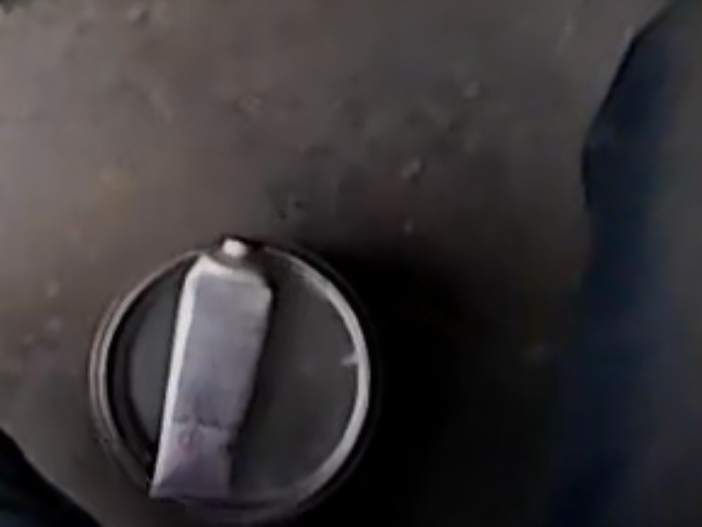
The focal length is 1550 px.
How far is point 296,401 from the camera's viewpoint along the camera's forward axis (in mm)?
827

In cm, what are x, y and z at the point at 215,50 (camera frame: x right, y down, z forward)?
(-8.5, -13.5, 97.5)

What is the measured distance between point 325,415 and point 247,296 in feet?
0.277

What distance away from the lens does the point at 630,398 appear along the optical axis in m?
0.689

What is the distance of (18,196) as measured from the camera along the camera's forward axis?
3.173ft

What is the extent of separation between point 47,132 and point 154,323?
0.201 metres

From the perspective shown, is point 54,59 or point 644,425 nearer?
point 644,425

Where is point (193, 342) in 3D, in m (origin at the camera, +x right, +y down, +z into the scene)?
(-0.081, 0.041, 0.795)

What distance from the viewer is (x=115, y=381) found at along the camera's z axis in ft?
2.676

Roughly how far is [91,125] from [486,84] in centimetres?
25.0

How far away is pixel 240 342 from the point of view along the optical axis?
80.0 cm

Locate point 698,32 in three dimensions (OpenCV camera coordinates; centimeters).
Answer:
(15.7, -10.5, 72.6)

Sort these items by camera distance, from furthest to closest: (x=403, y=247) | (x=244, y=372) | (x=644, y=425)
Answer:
(x=403, y=247)
(x=244, y=372)
(x=644, y=425)

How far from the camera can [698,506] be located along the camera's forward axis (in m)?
0.668

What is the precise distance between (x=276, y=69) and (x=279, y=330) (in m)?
0.225

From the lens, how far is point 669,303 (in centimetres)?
69.4

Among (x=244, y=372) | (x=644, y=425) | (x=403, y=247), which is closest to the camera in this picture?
(x=644, y=425)

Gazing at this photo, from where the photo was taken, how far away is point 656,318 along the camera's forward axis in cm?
69.5

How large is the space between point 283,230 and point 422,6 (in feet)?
0.548

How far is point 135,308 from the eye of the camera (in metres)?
0.818

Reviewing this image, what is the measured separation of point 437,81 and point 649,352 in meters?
0.339

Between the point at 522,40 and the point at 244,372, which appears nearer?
the point at 244,372

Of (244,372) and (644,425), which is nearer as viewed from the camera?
(644,425)
